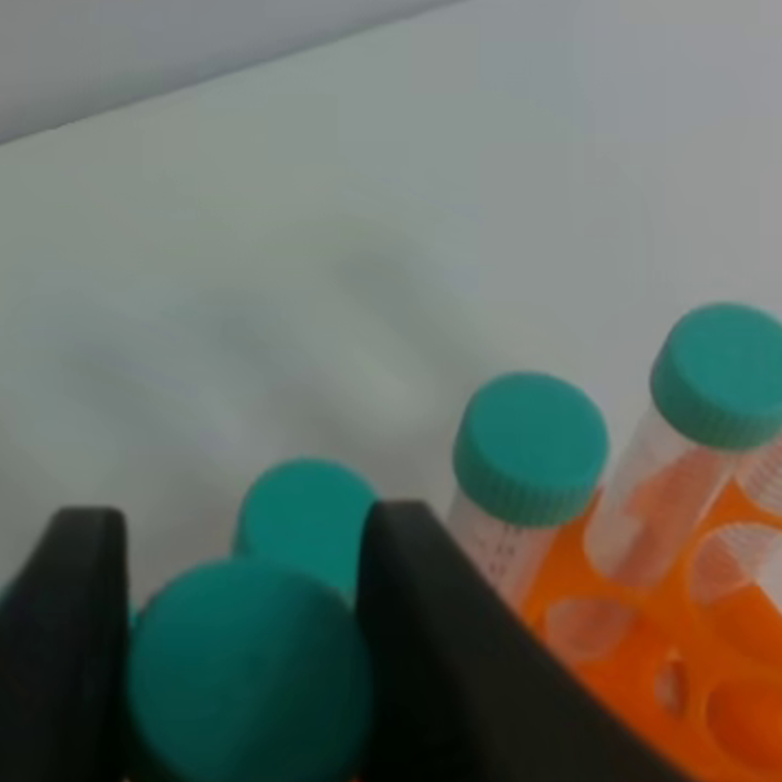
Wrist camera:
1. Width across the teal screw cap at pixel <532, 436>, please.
about 1.7 centimetres
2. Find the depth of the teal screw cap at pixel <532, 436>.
about 15.9 centimetres
